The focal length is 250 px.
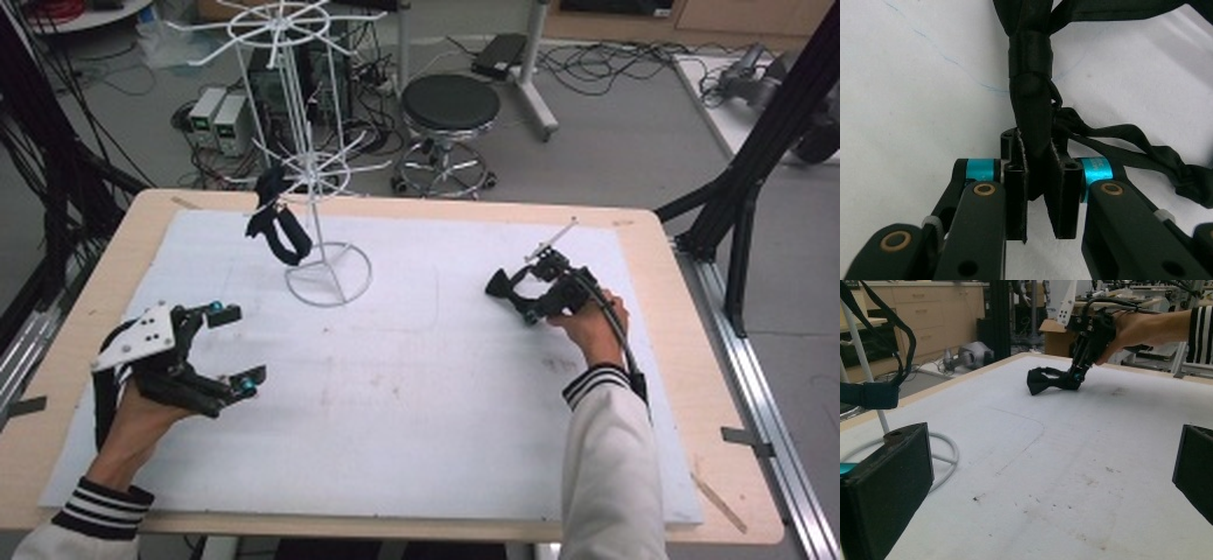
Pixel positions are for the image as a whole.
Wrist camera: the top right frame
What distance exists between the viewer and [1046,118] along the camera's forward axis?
0.261 feet

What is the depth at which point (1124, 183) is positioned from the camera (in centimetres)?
7.5

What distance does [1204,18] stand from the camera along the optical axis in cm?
11.6

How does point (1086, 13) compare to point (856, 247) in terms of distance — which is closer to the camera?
point (1086, 13)

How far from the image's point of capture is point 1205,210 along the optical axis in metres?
0.112

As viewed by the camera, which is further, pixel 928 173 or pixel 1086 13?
pixel 928 173

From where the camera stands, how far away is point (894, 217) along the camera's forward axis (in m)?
0.108

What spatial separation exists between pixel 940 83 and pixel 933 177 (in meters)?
0.043

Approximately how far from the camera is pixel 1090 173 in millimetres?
80

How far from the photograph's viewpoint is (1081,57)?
114 mm

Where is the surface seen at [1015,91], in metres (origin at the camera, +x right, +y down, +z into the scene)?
(-0.004, -0.015, 0.078)

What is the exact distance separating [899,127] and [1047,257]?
87 millimetres

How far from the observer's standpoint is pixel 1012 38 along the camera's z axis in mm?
78

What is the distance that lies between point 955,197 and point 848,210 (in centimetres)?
7.0

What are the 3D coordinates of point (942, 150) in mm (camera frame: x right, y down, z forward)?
(-38, 5, 110)

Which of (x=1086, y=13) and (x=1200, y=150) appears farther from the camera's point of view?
(x=1200, y=150)

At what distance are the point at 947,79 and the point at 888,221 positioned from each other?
69 millimetres
